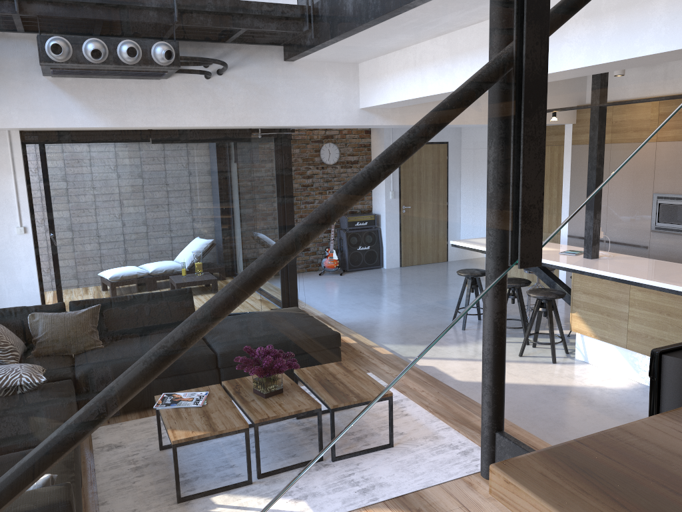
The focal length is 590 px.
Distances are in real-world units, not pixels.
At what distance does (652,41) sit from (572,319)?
5234mm

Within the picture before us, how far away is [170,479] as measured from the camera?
0.46 meters

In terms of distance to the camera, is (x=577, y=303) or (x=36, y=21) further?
(x=577, y=303)

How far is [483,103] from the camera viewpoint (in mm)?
529

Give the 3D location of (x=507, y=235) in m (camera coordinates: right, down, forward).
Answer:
(0.16, -0.03, 0.56)

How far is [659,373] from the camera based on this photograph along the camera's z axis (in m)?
0.69

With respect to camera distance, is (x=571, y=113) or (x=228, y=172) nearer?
(x=228, y=172)

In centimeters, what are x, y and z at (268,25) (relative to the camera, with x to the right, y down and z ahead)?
(-5, -18, 44)

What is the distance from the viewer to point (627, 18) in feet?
1.92

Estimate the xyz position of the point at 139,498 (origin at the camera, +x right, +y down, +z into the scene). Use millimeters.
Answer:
(-154, 178, 452)

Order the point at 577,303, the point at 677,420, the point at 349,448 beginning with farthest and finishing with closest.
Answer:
1. the point at 577,303
2. the point at 349,448
3. the point at 677,420

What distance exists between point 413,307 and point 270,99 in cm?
22

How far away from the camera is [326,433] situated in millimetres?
513

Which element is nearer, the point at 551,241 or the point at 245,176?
the point at 245,176

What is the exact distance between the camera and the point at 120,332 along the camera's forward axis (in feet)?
1.40

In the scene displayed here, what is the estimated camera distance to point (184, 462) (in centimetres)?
46

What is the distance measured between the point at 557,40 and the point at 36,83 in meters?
0.45

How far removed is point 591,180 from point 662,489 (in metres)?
0.29

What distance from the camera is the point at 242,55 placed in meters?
0.43

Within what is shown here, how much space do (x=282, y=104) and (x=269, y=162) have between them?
45 millimetres

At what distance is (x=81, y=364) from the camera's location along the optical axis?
42 cm

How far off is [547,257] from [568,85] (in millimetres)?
5518

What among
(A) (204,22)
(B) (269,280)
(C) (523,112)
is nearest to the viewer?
(A) (204,22)
